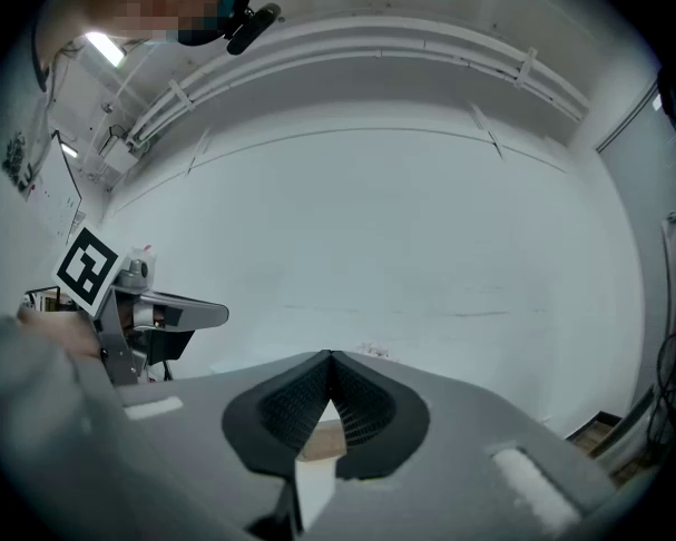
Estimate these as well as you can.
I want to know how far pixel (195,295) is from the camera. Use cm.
approximately 76.6 cm
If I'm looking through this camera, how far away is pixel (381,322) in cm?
approximately 62.0 cm
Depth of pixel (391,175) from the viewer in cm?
approximately 73.3 cm
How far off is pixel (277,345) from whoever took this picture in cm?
approximately 65.6 cm
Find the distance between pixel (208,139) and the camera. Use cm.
approximately 106.7 cm
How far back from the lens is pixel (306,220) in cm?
approximately 74.7 cm
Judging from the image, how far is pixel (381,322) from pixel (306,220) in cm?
approximately 54.2 cm
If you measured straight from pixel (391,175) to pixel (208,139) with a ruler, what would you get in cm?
approximately 164.7 cm
